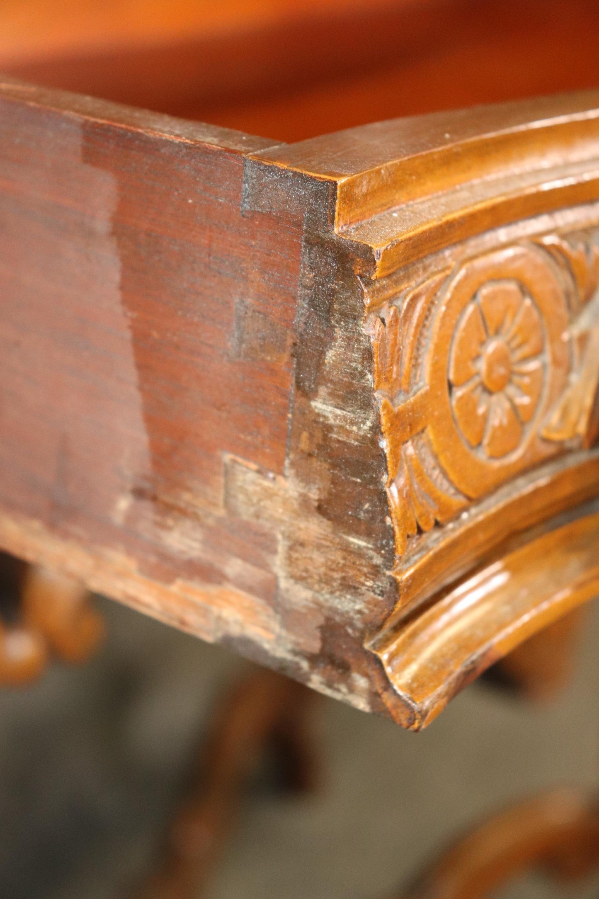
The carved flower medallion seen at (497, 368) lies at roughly 33.2 cm from the camera.
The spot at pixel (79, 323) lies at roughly 33.8 cm from the camera.
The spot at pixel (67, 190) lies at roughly 32.6 cm from the camera.
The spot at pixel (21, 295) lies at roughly 34.6 cm from the camera.
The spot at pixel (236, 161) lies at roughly 30.0 cm from the camera.
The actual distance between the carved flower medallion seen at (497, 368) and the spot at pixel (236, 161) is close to 7.2 cm.
